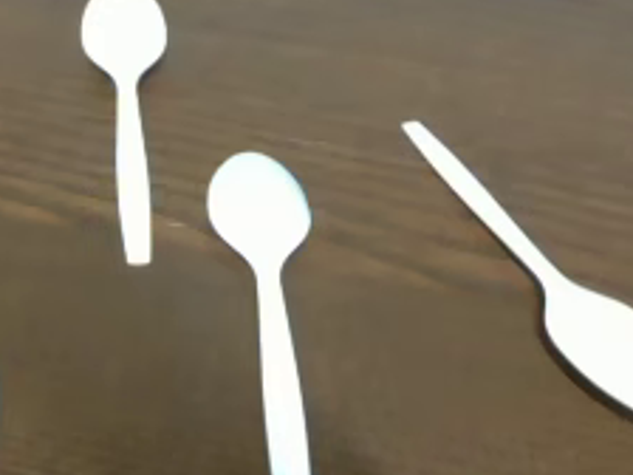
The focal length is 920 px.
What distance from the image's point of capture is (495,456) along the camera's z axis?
281mm

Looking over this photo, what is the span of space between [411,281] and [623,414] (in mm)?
78

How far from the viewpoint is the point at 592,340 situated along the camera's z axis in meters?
0.307

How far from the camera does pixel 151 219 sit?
33.1cm

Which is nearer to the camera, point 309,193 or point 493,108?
point 309,193

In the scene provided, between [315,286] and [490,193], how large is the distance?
8.9cm

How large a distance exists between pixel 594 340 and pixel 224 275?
0.121m

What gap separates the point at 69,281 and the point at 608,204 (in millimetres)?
208

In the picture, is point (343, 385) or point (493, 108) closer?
point (343, 385)

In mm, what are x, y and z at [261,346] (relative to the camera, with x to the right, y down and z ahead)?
(-19, 35, 296)

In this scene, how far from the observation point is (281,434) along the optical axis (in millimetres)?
273

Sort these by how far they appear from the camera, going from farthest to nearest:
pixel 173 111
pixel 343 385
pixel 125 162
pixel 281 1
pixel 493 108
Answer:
pixel 281 1 → pixel 493 108 → pixel 173 111 → pixel 125 162 → pixel 343 385

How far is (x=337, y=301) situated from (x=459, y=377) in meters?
0.047

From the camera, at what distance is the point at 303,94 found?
0.400 meters

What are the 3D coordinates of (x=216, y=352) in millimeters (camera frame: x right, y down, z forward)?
(-33, 36, 293)

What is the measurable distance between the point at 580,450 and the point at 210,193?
0.502 feet

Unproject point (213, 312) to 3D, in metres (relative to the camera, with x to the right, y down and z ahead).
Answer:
(-0.035, 0.025, 0.304)

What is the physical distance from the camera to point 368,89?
0.410 meters

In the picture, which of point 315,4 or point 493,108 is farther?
point 315,4

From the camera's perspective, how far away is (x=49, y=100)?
14.79 inches

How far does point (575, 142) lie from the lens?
40.0 cm

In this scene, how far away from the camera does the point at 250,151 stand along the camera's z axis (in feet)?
1.206

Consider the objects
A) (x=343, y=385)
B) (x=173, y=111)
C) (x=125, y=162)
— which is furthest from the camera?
(x=173, y=111)
